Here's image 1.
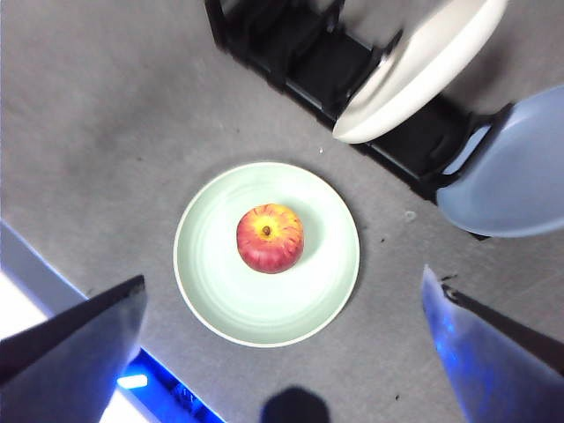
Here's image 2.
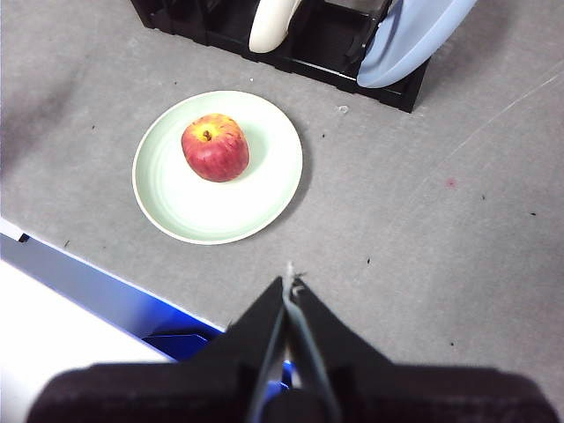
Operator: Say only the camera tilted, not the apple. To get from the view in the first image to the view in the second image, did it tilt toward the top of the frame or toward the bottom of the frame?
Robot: toward the bottom of the frame
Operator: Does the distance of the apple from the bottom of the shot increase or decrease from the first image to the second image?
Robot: increase
